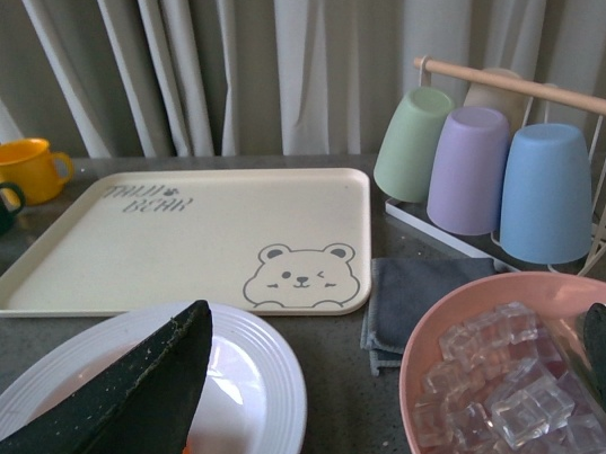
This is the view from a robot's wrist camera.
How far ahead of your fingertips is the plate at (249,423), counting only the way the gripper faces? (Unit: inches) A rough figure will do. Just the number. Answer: 5
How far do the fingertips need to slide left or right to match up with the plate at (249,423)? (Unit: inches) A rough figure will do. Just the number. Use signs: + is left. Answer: 3
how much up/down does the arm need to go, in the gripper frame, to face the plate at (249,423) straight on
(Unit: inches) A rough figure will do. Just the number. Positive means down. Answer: 8
